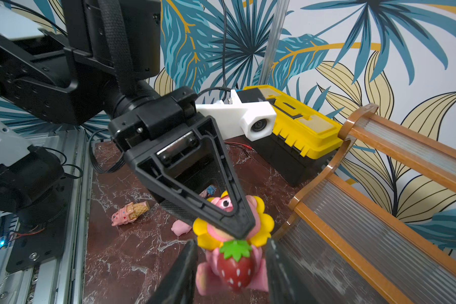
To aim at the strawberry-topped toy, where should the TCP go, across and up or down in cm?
right 0.1 centimetres, down 1.3 centimetres
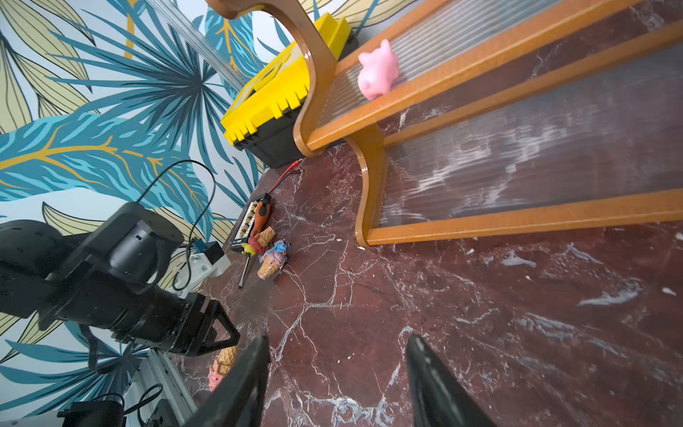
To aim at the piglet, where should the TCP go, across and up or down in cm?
right 3.6 centimetres, up 9.5 centimetres
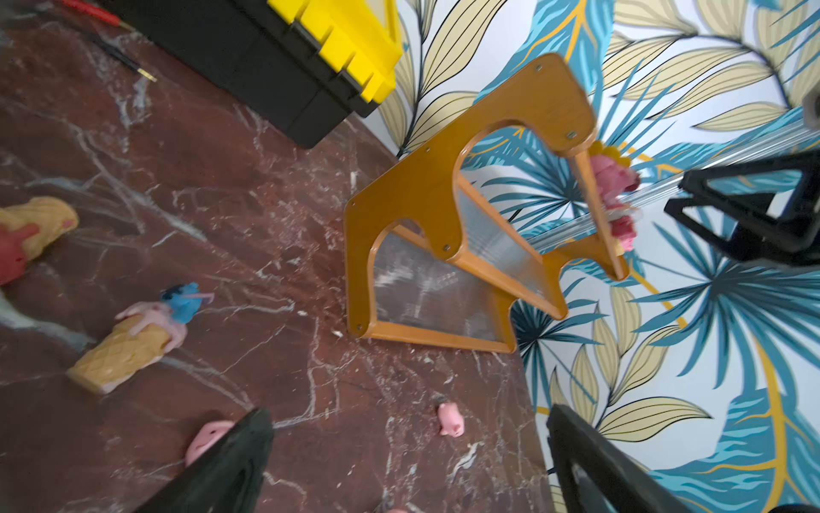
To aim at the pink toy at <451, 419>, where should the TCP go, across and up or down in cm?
right 6.1 centimetres, down 30.1 centimetres
